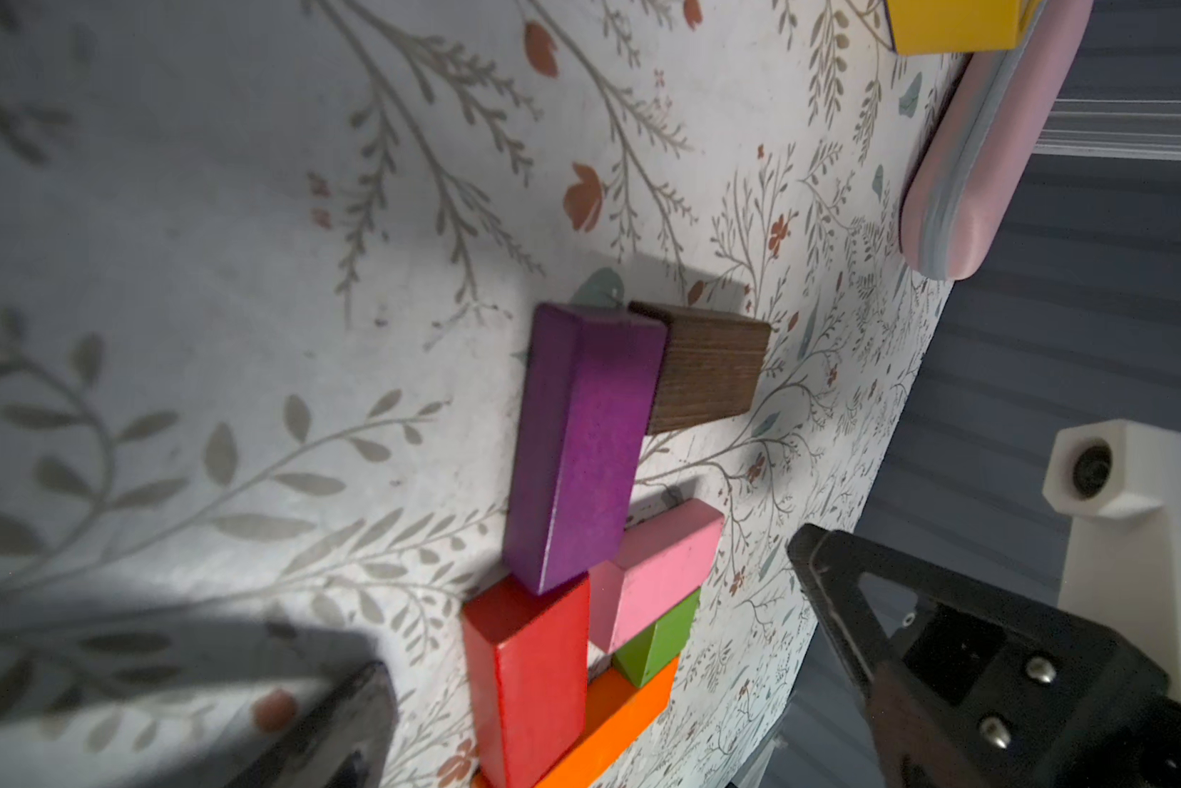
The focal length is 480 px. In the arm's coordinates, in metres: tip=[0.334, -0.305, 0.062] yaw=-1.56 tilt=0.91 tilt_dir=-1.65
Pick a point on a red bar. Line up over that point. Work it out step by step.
Red bar: pixel (527, 677)
Spot straight below the gripper: (538, 609)
Gap right in the image ≈ -0.007 m
Gap up in the image ≈ -0.016 m
Image right, in the arm's axes = (cos(yaw), sin(yaw)) = (cos(-1.56), sin(-1.56)) = (0.011, -1.000)
Image up, in the arm's axes = (-sin(yaw), cos(yaw)) = (1.000, 0.011)
Move = gap right × image right + gap up × image up = -0.007 × (0.011, -1.000) + (-0.016) × (1.000, 0.011) = (-0.016, 0.007) m
Goal = tip + move = (0.334, -0.305) + (-0.016, 0.007) = (0.318, -0.298) m
Distance to move = √((-0.016)² + 0.007²) = 0.017 m
Lined up before moving (within 0.02 m)? 0.017 < 0.02, so yes
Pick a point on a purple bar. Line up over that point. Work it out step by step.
Purple bar: pixel (582, 440)
Spot straight below the gripper: (538, 609)
Gap right in the image ≈ 0.013 m
Gap up in the image ≈ 0.037 m
Image right, in the arm's axes = (cos(yaw), sin(yaw)) = (cos(-1.56), sin(-1.56)) = (0.011, -1.000)
Image up, in the arm's axes = (-sin(yaw), cos(yaw)) = (1.000, 0.011)
Move = gap right × image right + gap up × image up = 0.013 × (0.011, -1.000) + 0.037 × (1.000, 0.011) = (0.037, -0.013) m
Goal = tip + move = (0.334, -0.305) + (0.037, -0.013) = (0.371, -0.318) m
Distance to move = √(0.037² + (-0.013)²) = 0.039 m
Lined up before moving (within 0.02 m)? 0.039 ≥ 0.02, so no
